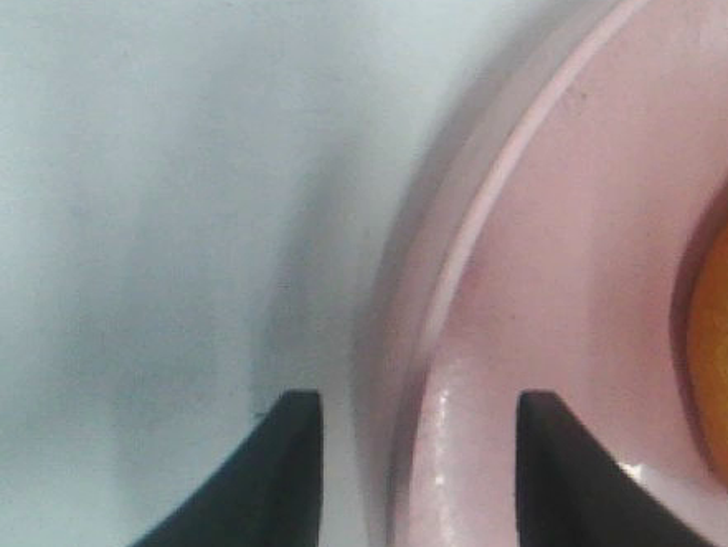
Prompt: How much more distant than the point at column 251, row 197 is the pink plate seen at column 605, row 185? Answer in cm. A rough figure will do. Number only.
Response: 3

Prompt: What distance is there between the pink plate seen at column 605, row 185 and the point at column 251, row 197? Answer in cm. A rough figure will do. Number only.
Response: 8

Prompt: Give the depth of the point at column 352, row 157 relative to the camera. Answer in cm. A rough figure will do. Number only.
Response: 15

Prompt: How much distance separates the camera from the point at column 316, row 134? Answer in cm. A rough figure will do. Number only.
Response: 15

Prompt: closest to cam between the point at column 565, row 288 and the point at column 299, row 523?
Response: point at column 299, row 523

